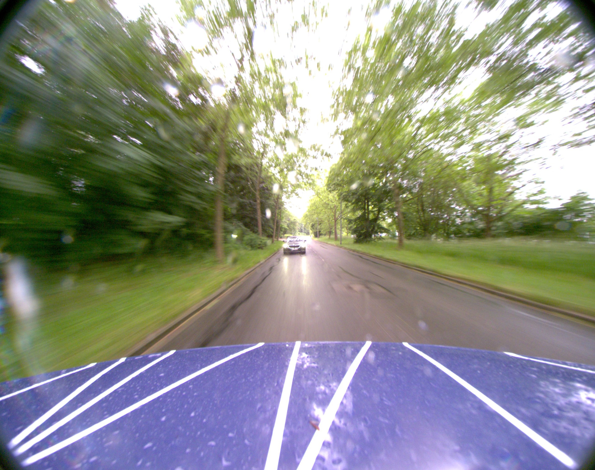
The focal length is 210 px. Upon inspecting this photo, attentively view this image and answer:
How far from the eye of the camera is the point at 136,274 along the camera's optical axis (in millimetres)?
6758

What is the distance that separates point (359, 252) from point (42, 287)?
55.6ft

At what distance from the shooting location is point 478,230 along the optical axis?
91.3ft

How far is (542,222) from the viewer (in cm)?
2092

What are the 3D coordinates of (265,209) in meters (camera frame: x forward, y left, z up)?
(31.62, 5.03, 4.16)

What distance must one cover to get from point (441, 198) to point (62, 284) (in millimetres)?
36071

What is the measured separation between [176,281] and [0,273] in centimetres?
352

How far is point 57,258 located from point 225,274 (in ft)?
15.0

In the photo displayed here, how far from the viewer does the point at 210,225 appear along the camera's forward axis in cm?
1187

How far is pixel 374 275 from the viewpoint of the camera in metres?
8.32

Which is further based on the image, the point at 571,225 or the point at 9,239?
the point at 571,225

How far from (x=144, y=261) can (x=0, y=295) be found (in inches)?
180

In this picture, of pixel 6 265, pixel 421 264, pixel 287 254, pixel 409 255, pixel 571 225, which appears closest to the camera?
pixel 6 265

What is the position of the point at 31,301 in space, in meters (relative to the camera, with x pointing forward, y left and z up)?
(4.17, 5.34, -1.29)

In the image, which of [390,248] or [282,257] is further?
[390,248]

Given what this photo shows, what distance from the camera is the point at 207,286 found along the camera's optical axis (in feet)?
20.7

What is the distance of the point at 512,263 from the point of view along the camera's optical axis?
8.01 meters

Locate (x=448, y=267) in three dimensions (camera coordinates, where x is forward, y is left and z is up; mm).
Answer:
(8386, -6010, -1185)

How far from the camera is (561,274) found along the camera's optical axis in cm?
657

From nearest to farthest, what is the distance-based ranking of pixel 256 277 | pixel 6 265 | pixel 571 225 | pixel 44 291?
pixel 6 265 → pixel 44 291 → pixel 256 277 → pixel 571 225

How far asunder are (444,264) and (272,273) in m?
8.02

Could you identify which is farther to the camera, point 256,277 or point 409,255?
point 409,255

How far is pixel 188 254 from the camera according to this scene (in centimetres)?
1117
